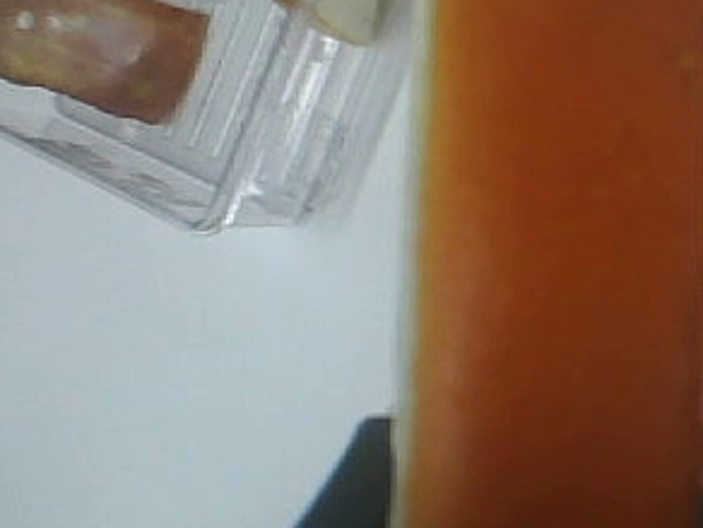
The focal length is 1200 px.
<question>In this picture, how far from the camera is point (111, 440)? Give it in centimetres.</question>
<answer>41.9cm</answer>
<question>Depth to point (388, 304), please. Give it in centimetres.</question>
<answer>36.8cm</answer>
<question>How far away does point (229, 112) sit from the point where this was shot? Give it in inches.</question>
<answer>16.2in</answer>
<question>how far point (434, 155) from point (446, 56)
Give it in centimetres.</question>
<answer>0.6cm</answer>
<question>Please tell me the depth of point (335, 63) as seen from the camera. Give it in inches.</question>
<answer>15.0in</answer>
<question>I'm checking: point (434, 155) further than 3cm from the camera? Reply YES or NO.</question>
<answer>YES</answer>
